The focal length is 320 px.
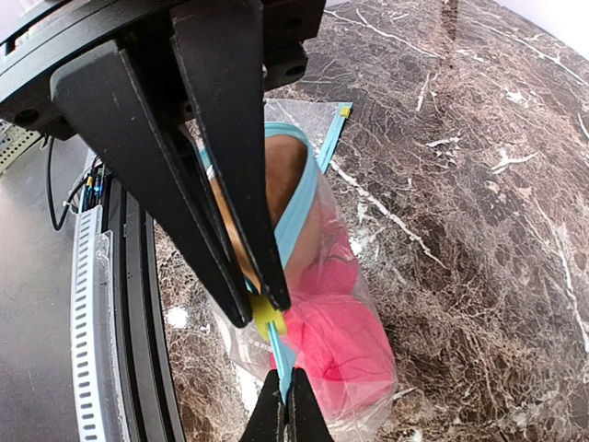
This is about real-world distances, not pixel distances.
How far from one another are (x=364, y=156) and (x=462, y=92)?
16.4 centimetres

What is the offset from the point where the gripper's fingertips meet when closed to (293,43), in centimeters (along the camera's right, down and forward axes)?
(0.2, -11.7, 0.9)

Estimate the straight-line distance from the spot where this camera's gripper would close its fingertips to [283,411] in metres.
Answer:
0.02

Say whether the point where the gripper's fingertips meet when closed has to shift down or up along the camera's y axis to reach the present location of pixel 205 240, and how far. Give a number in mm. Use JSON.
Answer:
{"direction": "up", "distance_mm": 48}

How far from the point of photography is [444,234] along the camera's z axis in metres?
0.24

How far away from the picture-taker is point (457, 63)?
349 millimetres

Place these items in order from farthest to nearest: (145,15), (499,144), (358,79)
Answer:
(358,79) > (499,144) > (145,15)

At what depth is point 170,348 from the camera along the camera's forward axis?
24.7cm

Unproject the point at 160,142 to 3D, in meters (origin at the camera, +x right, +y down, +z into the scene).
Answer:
(-0.026, -0.017, 0.062)

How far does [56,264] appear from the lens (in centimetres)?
33.5

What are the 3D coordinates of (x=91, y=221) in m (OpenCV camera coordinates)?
(-0.251, -0.001, 0.355)

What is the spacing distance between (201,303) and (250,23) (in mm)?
245

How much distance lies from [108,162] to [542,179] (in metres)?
0.34

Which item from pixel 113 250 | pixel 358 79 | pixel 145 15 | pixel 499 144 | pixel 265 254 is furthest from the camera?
pixel 358 79

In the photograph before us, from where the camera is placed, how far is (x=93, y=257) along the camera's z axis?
0.32 metres

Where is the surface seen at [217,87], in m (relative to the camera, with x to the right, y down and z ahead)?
(-0.014, -0.028, 0.060)

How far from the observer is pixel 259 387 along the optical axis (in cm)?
21.6

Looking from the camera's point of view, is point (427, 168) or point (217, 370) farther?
point (427, 168)

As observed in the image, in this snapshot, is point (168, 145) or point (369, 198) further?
point (369, 198)

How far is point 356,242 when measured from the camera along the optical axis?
0.848 feet

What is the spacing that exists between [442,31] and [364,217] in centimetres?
37.3

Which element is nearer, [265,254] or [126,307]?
[265,254]

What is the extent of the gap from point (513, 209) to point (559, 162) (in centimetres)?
9.7

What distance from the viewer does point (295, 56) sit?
0.342 feet

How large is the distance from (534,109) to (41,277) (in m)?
0.66

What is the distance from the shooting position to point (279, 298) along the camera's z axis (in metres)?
0.08

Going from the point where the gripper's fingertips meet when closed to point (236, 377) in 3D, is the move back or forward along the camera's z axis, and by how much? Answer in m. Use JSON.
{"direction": "forward", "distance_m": 0.130}
